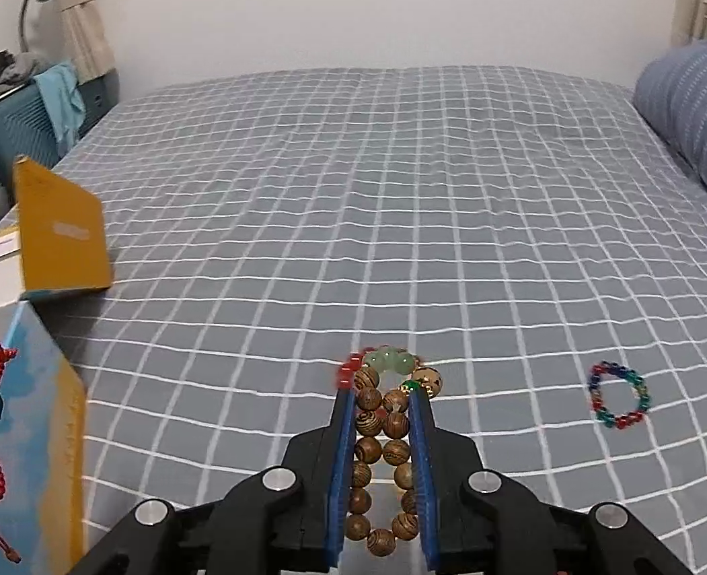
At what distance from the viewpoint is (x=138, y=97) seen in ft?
3.37

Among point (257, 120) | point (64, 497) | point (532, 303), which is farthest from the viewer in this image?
point (257, 120)

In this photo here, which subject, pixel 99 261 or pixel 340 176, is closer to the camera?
pixel 99 261

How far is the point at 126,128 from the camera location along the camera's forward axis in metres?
0.91

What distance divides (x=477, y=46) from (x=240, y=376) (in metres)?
0.99

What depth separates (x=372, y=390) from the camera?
122 mm

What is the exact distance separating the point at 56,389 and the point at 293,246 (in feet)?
1.01

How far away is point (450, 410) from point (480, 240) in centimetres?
24.6

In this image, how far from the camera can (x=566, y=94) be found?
80.7 cm

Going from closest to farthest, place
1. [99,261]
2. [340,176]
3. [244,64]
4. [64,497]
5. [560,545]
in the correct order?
[560,545] → [64,497] → [99,261] → [340,176] → [244,64]

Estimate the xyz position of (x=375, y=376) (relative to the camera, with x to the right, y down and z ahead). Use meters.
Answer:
(0.007, 0.029, 0.132)

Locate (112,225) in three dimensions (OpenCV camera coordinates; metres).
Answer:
(-0.396, -0.103, 0.594)

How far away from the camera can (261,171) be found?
674mm

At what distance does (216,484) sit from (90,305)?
1.007 ft

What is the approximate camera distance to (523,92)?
0.81 metres

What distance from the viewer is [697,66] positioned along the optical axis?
0.52 metres

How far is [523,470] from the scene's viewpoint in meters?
0.25

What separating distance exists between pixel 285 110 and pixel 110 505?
32.01 inches

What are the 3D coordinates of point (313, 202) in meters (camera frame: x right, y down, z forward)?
(-0.057, -0.119, 0.573)

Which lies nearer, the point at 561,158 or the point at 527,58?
the point at 561,158

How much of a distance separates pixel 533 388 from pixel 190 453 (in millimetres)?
274

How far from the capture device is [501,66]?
3.006 feet

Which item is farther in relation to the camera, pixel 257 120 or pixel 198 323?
pixel 257 120
